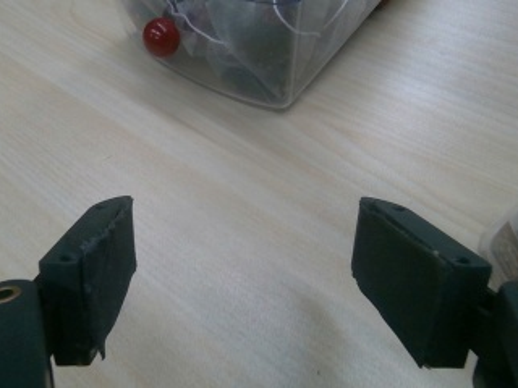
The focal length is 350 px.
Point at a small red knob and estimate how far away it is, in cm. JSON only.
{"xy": [161, 31], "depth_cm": 15.8}
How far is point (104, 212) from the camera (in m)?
0.09
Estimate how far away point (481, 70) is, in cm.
19.5
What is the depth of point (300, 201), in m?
0.15
